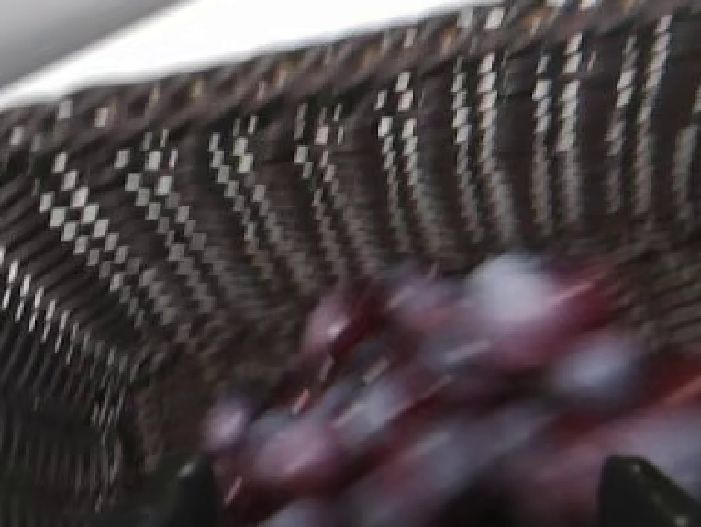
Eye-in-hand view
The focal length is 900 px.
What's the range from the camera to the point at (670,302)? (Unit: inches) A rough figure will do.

11 inches.

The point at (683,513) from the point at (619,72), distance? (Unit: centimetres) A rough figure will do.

17 centimetres.

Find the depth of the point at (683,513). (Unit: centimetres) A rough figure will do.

10 centimetres.

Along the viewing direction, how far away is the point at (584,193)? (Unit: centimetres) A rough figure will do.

28 centimetres.

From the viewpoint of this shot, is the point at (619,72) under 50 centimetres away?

Yes.

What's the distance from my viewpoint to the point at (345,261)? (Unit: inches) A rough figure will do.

11 inches.

